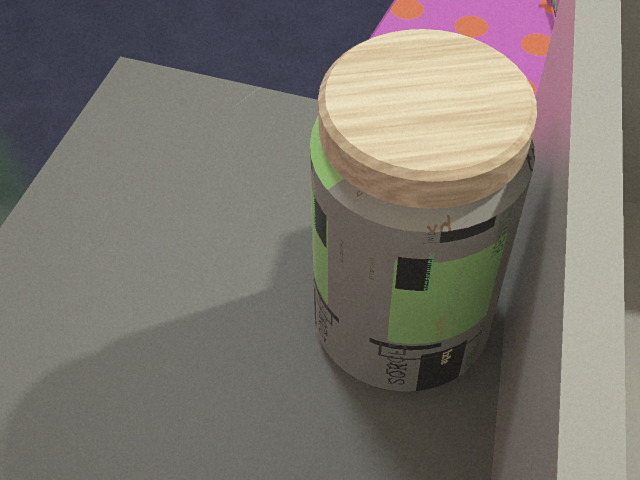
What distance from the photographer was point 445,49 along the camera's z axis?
25.9cm

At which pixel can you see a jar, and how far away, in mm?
(416,203), 238 mm

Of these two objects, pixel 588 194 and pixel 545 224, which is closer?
pixel 588 194

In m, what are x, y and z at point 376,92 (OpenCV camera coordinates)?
(0.016, -0.042, 0.248)

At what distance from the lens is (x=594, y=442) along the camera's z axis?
0.594 ft

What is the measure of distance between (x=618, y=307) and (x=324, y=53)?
1537mm

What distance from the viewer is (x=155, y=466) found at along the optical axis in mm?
306

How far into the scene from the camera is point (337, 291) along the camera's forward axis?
286mm

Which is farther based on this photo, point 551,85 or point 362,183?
point 551,85

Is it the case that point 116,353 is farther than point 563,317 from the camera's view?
Yes

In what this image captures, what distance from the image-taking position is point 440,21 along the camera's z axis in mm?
454

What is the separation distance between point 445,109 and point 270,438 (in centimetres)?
13.7

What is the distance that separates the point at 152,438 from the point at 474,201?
5.81 inches

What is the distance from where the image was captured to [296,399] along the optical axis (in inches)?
12.63

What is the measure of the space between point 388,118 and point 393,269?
0.05 metres

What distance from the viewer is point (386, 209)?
244 millimetres

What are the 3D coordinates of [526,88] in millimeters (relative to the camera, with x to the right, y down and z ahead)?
(58, -43, 249)

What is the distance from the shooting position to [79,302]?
0.35 m
